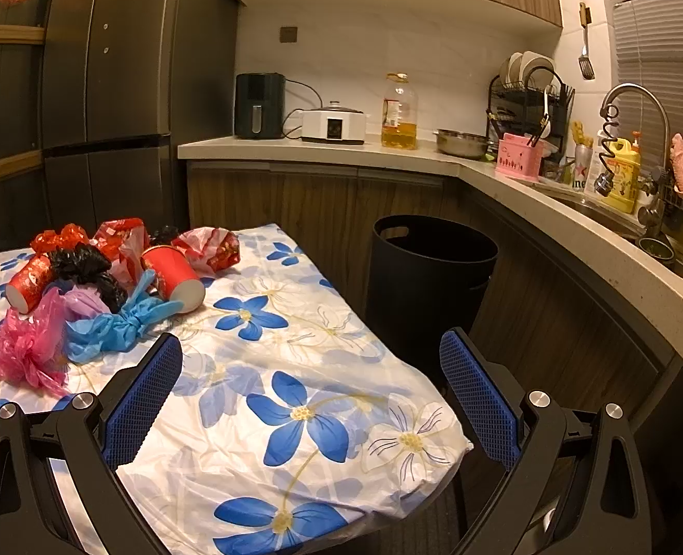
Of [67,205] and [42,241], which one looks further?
[67,205]

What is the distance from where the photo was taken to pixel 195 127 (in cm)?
103.2

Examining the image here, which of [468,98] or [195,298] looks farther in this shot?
[468,98]

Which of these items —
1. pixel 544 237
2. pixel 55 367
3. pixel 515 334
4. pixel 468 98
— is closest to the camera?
pixel 55 367

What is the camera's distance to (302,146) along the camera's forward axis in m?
0.96

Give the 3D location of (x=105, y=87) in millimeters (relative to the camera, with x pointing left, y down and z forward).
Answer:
(806, -640, 704)

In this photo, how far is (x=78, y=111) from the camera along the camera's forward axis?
0.73 metres

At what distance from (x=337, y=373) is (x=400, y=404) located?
0.244 feet

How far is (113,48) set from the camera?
63.6cm

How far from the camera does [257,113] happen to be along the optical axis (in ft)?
3.71

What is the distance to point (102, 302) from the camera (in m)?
0.30

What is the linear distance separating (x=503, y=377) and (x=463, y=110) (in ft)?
5.34

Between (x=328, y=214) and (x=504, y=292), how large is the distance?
2.064 feet

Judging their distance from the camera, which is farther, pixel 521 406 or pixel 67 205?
pixel 67 205

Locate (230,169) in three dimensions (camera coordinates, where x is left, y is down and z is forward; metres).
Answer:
(0.379, -0.367, 0.988)

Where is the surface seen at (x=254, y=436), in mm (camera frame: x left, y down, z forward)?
(74, 144, 248)

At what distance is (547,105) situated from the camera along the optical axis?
882 mm

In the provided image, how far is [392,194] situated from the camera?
3.336 feet

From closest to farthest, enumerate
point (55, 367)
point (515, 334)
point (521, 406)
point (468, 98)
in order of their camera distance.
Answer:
point (521, 406) → point (55, 367) → point (515, 334) → point (468, 98)

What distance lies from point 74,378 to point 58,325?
60mm

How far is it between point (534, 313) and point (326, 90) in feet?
4.35

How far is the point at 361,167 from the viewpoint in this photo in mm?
979

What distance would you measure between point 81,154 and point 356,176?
1.05 meters
